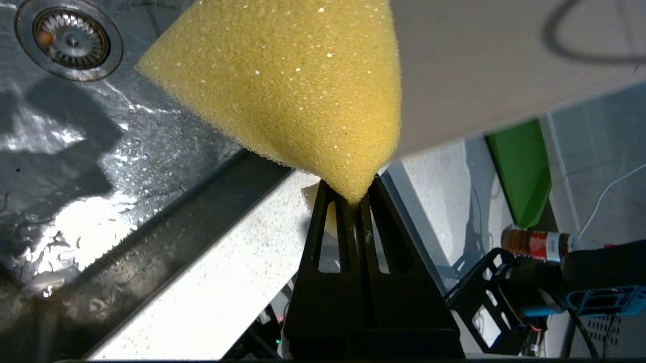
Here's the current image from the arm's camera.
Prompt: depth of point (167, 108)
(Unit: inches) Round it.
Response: Depth: 21 inches.

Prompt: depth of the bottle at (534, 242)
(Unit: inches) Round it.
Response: Depth: 29 inches.

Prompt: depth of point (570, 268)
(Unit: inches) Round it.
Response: Depth: 20 inches.

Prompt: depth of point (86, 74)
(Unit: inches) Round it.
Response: Depth: 18 inches.

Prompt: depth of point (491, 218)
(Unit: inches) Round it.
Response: Depth: 30 inches.

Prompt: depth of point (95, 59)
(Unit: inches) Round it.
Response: Depth: 18 inches.

